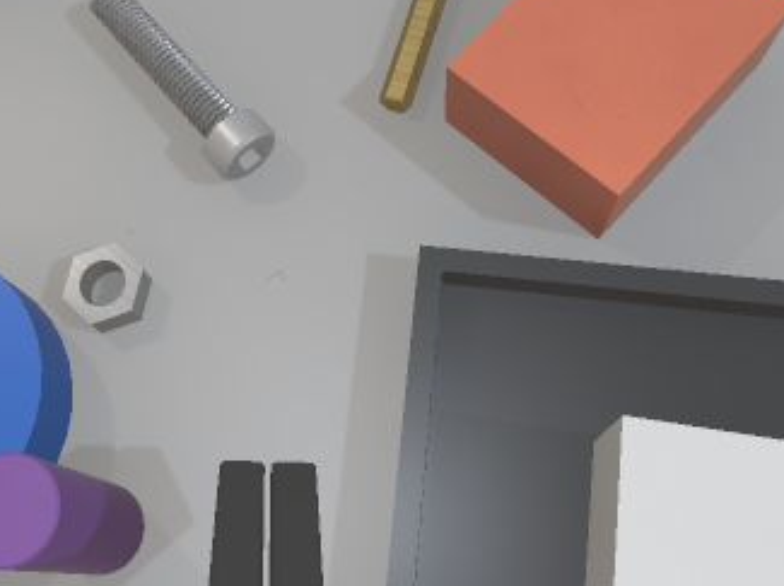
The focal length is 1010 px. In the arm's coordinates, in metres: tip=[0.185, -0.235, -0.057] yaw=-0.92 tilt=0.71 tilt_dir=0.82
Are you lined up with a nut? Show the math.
Nut: at (88, 278)
Spot straight below the gripper: (292, 515)
Offset right in the picture ≈ -0.044 m
Offset up in the picture ≈ 0.049 m
Picture right, in the arm's axes = (cos(yaw), sin(yaw)) = (cos(-0.92), sin(-0.92)) = (0.606, -0.796)
Picture up, in the arm's axes = (-sin(yaw), cos(yaw)) = (0.796, 0.606)
Move = offset right × picture right + offset up × picture up = -0.044 × (0.606, -0.796) + 0.049 × (0.796, 0.606) = (0.012, 0.065) m
Target = tip + move = (0.185, -0.235) + (0.012, 0.065) = (0.197, -0.170) m
Length of the move = √(0.012² + 0.065²) = 0.066 m
Lined up (within 0.02 m)? 0.066 ≥ 0.02, so no
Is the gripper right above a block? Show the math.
Block: at (611, 61)
Spot straight below the gripper: (292, 515)
Offset right in the picture ≈ 0.066 m
Offset up in the picture ≈ 0.084 m
Picture right, in the arm's axes = (cos(yaw), sin(yaw)) = (cos(-0.92), sin(-0.92)) = (0.606, -0.796)
Picture up, in the arm's axes = (-sin(yaw), cos(yaw)) = (0.796, 0.606)
Move = offset right × picture right + offset up × picture up = 0.066 × (0.606, -0.796) + 0.084 × (0.796, 0.606) = (0.107, -0.002) m
Target = tip + move = (0.185, -0.235) + (0.107, -0.002) = (0.292, -0.237) m
Length of the move = √(0.107² + (-0.002)²) = 0.107 m
Lined up (within 0.02 m)? 0.107 ≥ 0.02, so no
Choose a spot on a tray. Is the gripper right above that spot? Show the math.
Tray: at (524, 495)
Spot straight below the gripper: (292, 515)
Offset right in the picture ≈ 0.044 m
Offset up in the picture ≈ 0.004 m
Picture right, in the arm's axes = (cos(yaw), sin(yaw)) = (cos(-0.92), sin(-0.92)) = (0.606, -0.796)
Picture up, in the arm's axes = (-sin(yaw), cos(yaw)) = (0.796, 0.606)
Move = offset right × picture right + offset up × picture up = 0.044 × (0.606, -0.796) + 0.004 × (0.796, 0.606) = (0.030, -0.033) m
Target = tip + move = (0.185, -0.235) + (0.030, -0.033) = (0.215, -0.268) m
Length of the move = √(0.030² + (-0.033)²) = 0.045 m
Lined up (within 0.02 m)? 0.045 ≥ 0.02, so no
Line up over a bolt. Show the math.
Bolt: at (186, 88)
Spot straight below the gripper: (292, 515)
Offset right in the picture ≈ -0.023 m
Offset up in the picture ≈ 0.090 m
Picture right, in the arm's axes = (cos(yaw), sin(yaw)) = (cos(-0.92), sin(-0.92)) = (0.606, -0.796)
Picture up, in the arm's axes = (-sin(yaw), cos(yaw)) = (0.796, 0.606)
Move = offset right × picture right + offset up × picture up = -0.023 × (0.606, -0.796) + 0.090 × (0.796, 0.606) = (0.058, 0.073) m
Target = tip + move = (0.185, -0.235) + (0.058, 0.073) = (0.243, -0.162) m
Length of the move = √(0.058² + 0.073²) = 0.093 m
Lined up before the move (within 0.02 m)? 0.093 ≥ 0.02, so no
